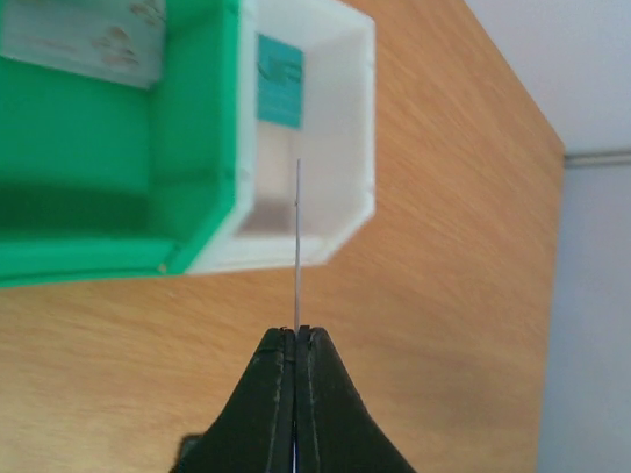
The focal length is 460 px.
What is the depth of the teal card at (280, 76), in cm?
35.3
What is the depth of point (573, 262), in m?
0.840
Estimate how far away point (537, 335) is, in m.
0.753
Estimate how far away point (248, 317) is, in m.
0.339
